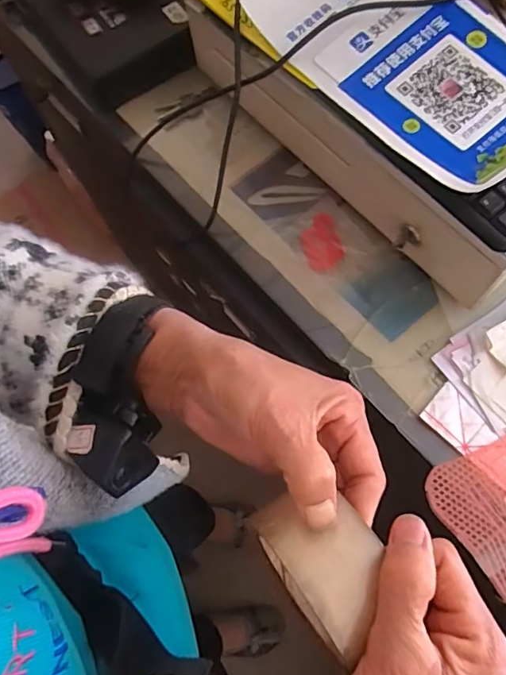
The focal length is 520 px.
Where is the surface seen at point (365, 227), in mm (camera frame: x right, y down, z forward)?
(115, -112, 518)

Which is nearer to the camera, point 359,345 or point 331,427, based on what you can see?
point 331,427

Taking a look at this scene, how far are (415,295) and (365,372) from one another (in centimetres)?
9.5

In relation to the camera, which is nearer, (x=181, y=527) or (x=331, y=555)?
(x=331, y=555)

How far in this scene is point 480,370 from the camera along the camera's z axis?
0.46 m

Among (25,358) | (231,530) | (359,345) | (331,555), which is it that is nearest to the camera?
(331,555)

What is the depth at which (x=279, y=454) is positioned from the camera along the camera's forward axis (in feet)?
0.76

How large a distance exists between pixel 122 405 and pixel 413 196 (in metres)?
0.29

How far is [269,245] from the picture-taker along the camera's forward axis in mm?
522

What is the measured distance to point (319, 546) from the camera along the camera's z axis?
23.4 centimetres

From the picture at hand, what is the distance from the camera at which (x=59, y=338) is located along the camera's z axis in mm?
269

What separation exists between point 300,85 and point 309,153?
9.0 centimetres

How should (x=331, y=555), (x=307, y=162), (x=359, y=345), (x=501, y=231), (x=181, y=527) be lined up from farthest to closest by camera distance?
(x=181, y=527), (x=307, y=162), (x=359, y=345), (x=501, y=231), (x=331, y=555)

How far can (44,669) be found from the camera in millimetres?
216

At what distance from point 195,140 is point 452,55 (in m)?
0.42

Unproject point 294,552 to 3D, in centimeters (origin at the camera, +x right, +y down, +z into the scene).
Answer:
(1.9, 9.6, 23.5)

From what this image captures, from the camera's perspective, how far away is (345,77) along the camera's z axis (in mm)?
417

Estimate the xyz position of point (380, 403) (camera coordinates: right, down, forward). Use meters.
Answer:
(0.116, 0.059, 0.461)

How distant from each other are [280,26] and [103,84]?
227 mm

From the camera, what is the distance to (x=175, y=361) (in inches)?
10.49

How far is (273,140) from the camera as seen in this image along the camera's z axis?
0.56 meters

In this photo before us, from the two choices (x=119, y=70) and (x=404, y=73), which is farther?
(x=119, y=70)

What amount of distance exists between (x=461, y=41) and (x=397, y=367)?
0.28 metres
